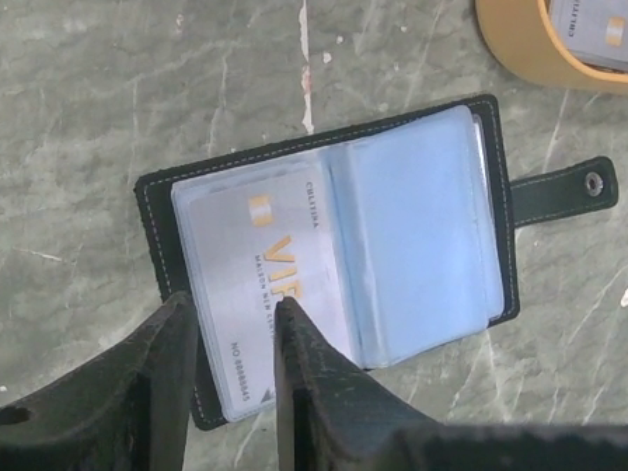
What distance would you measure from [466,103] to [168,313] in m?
0.18

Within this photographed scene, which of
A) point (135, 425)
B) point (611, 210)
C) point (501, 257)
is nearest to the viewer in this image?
point (135, 425)

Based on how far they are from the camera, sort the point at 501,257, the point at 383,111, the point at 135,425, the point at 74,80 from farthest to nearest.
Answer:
1. the point at 501,257
2. the point at 383,111
3. the point at 74,80
4. the point at 135,425

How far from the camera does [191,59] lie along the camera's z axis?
218 millimetres

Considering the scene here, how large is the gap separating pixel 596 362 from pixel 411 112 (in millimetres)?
170

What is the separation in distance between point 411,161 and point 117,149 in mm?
115

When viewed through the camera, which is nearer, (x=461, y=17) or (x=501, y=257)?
(x=461, y=17)

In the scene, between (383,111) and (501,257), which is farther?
(501,257)

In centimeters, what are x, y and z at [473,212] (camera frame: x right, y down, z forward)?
(6.7, -1.0, 26.4)

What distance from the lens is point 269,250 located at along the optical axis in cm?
23.1

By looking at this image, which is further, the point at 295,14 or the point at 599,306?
the point at 599,306

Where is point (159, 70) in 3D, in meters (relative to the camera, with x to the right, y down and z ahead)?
(-0.056, -0.059, 0.214)

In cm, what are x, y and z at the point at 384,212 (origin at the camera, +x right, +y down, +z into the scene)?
(2.8, -0.9, 24.7)

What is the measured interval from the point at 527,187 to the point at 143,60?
179 mm

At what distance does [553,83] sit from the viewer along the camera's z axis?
256 millimetres

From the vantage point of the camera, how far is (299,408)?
0.08 metres

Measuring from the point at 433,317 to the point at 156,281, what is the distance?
0.12m

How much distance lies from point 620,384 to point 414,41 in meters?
0.21

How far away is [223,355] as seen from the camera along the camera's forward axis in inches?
9.06

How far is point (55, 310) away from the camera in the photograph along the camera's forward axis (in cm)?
21.3

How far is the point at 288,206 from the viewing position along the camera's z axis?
0.759 ft

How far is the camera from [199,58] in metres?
0.22

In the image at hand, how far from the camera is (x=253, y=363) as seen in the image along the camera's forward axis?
0.773ft
